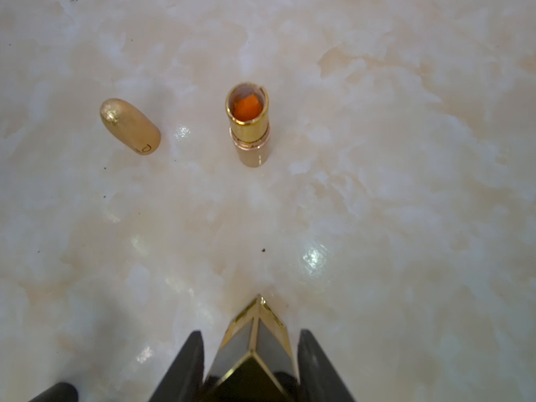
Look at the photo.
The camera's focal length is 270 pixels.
What would the gold cap near 124,120 measure tip to tip? about 3.7 cm
How wide is the gold cap near 124,120, so I know how far to open the claw? about 1.7 cm
Give me the depth of the gold cap near 124,120. about 13.0 cm
